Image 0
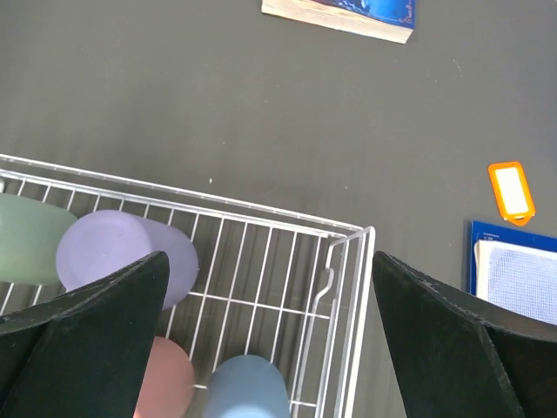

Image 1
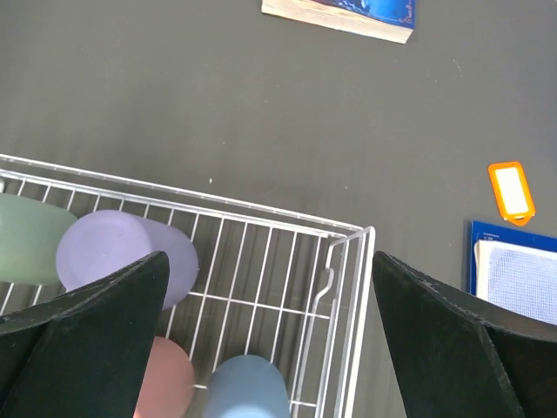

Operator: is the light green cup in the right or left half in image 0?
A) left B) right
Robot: A
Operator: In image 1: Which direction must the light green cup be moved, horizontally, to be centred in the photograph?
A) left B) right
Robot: B
